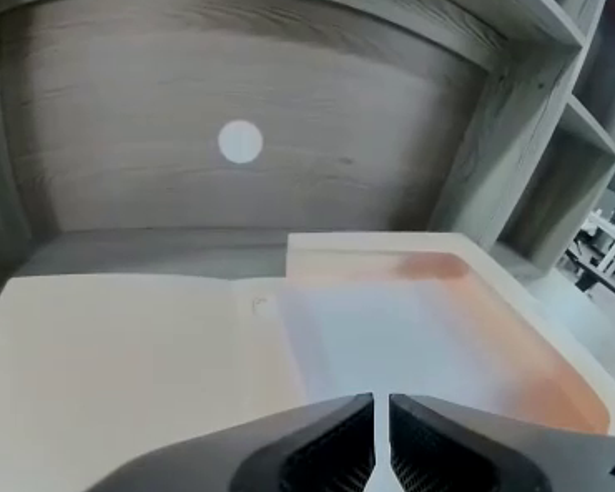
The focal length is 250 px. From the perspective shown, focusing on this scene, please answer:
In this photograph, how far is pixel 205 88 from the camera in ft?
0.83

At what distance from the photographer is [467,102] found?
28.3cm

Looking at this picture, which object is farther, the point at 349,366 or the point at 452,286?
the point at 452,286

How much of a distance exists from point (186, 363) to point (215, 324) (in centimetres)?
4.0

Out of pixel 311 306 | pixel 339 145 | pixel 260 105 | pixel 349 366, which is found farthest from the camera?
pixel 339 145

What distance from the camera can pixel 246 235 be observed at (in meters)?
0.34

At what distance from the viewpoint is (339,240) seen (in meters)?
0.25

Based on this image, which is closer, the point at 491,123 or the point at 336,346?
the point at 336,346

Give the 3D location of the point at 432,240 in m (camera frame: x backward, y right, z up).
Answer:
(-0.273, 0.147, 0.009)

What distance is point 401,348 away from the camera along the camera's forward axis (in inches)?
8.12

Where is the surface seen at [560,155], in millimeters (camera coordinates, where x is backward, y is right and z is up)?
(-317, 472, 198)

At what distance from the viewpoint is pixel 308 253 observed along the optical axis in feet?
0.83

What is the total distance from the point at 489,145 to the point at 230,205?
0.35 metres

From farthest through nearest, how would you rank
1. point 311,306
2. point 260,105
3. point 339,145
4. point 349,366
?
1. point 339,145
2. point 260,105
3. point 311,306
4. point 349,366

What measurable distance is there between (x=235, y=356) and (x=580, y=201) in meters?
0.58

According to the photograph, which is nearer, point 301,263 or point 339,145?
point 301,263

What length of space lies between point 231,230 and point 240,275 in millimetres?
93

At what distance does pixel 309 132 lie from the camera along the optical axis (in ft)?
0.97

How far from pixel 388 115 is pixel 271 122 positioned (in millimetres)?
142

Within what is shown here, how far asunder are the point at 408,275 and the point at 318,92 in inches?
9.45

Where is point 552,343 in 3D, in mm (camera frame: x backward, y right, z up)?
(-147, 219, -89)

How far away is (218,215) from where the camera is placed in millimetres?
339

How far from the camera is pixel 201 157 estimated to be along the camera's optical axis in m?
0.29
